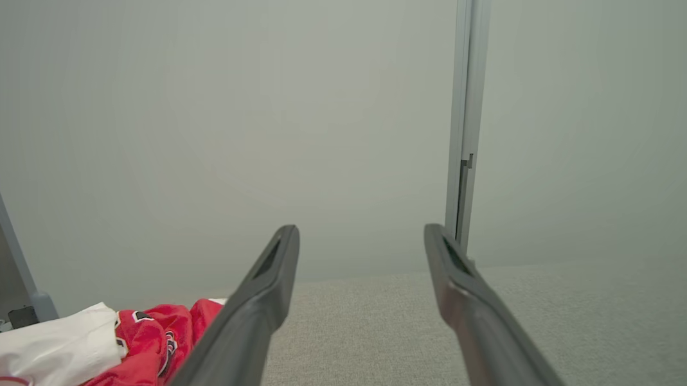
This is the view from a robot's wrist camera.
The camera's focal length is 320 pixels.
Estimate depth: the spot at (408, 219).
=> 29.0 in
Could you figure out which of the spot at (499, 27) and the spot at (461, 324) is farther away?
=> the spot at (499, 27)
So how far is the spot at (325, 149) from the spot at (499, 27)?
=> 17.6 in
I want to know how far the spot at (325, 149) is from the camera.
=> 26.9 in
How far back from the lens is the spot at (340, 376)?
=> 11.6 in
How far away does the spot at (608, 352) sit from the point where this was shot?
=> 11.3 in
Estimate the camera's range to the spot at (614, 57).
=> 25.3 in
